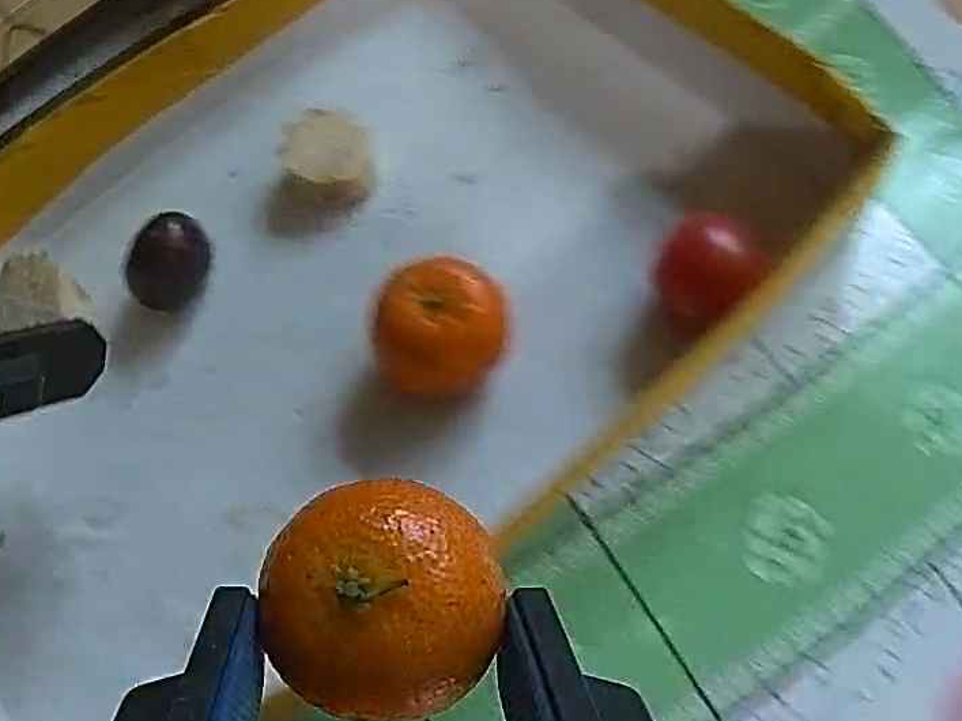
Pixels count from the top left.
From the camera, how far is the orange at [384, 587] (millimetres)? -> 108 mm.
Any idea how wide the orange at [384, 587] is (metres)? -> 0.034 m.
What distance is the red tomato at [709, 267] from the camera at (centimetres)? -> 19.5 cm.
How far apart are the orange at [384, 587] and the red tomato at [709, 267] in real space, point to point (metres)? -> 0.134 m.
